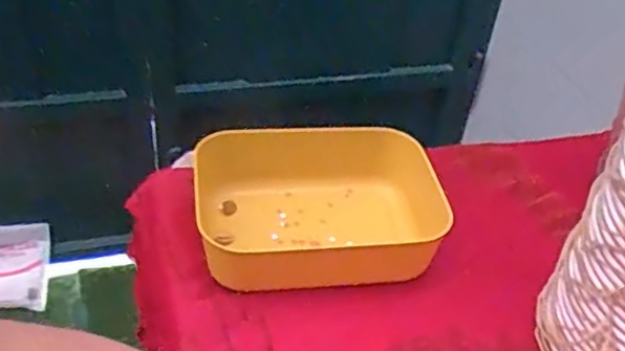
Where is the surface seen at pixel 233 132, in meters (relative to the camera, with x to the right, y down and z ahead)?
(-0.067, -0.036, 0.563)

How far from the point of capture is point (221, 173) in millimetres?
578

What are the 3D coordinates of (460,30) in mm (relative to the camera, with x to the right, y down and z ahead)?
(123, -119, 555)

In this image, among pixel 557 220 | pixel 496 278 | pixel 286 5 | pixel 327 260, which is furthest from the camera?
pixel 557 220

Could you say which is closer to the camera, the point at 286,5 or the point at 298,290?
the point at 286,5

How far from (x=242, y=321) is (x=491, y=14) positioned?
0.33m

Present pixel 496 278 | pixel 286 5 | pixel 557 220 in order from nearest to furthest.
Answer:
pixel 286 5
pixel 496 278
pixel 557 220

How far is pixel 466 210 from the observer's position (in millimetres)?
584

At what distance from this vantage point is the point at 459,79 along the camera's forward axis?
0.62 m

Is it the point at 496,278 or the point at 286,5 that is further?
the point at 496,278

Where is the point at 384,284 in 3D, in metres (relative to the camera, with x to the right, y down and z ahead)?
(0.056, 0.085, 0.515)

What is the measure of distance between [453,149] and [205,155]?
0.26 metres

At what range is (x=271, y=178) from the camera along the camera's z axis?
0.59 meters

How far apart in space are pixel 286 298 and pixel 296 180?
0.13 metres

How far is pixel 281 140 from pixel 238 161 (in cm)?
4.2

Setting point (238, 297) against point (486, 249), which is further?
point (486, 249)

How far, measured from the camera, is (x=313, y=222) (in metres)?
0.57

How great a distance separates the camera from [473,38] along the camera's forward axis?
57.1cm

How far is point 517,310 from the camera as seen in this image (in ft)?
1.66

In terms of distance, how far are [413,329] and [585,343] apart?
0.12 metres

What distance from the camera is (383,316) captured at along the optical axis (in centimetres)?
48.6

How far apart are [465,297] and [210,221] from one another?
0.726 ft

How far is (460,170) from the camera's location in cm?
63.6
